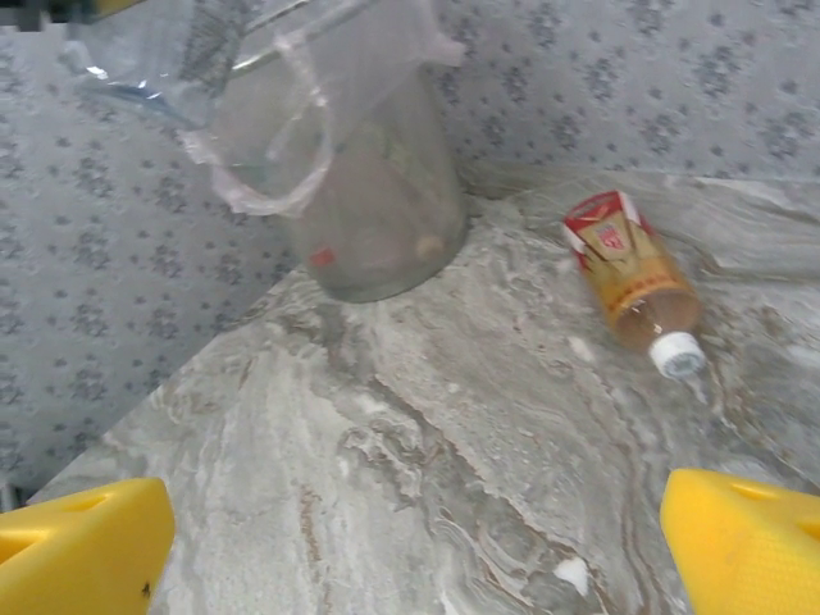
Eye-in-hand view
(1) Say whether the bottle is left of the gripper. Answer yes or no.
Solution: no
(2) Please tell me the depth of the white cap as seen from the camera.
Solution: about 33.0 centimetres
(3) Give me the range from the camera to the bottle.
Solution: about 35.2 centimetres
(4) State whether the white cap appears left or right of the gripper.
Solution: right
